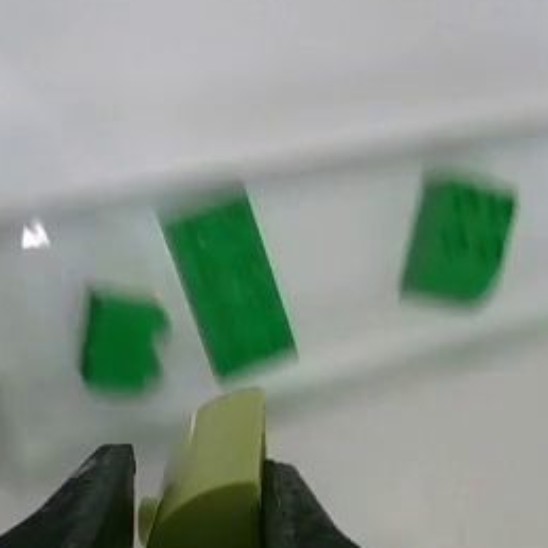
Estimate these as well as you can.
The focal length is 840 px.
If the green lego at (x=126, y=323) and the green square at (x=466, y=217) were both measured, the longer would be the green square.
Given the location of the green lego at (x=126, y=323), the move that brings the green square at (x=466, y=217) there in camera terms is 0.130 metres left, 0.045 metres down and 0.041 metres back.
From the camera's view, relative to the green square, the white tray at (x=111, y=45) is on the left.
Vertical direction in the photo, the green lego at (x=126, y=323) to the white tray at (x=111, y=45): up.
